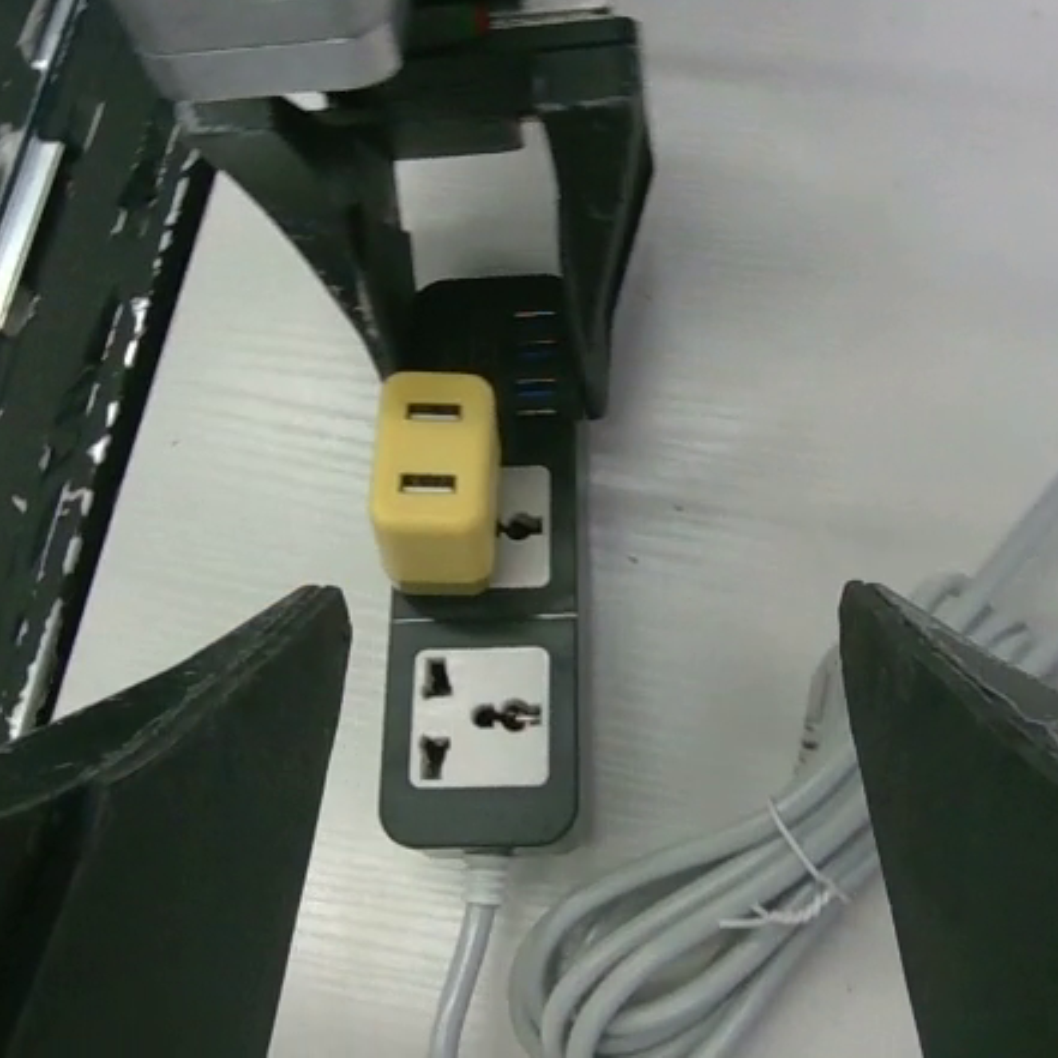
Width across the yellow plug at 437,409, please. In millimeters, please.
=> 27 mm.
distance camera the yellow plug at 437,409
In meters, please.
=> 0.238 m.
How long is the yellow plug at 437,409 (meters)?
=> 0.052 m.
